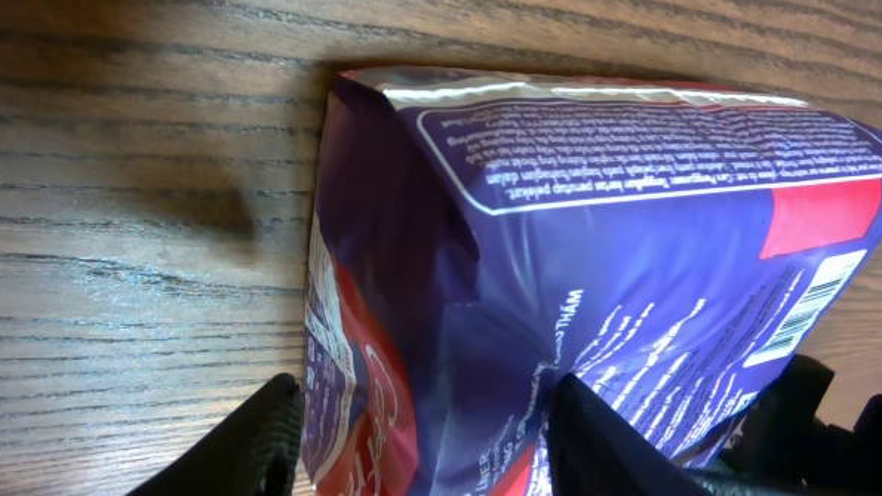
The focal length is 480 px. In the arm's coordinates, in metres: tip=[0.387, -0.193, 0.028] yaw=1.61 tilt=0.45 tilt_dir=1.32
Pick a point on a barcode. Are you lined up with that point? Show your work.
Barcode: pixel (817, 298)
Where the gripper would land: (353, 288)
Gap right in the image ≈ 0.092 m
Gap up in the image ≈ 0.008 m, after correcting for the viewing angle (in raw pixels, the point is below the landing spot)
Image right, in the arm's axes = (cos(yaw), sin(yaw)) = (cos(1.61), sin(1.61)) = (-0.039, 0.999)
Image up, in the arm's axes = (-sin(yaw), cos(yaw)) = (-0.999, -0.039)
Move = gap right * image right + gap up * image up = 0.092 * (-0.039, 0.999) + 0.008 * (-0.999, -0.039) = (-0.012, 0.092) m
New position = tip + move = (0.387, -0.193) + (-0.012, 0.092) = (0.375, -0.101) m
Length of the move = sqrt((-0.012)^2 + 0.092^2) = 0.093 m
Lined up (within 0.02 m)? 0.093 >= 0.02, so no
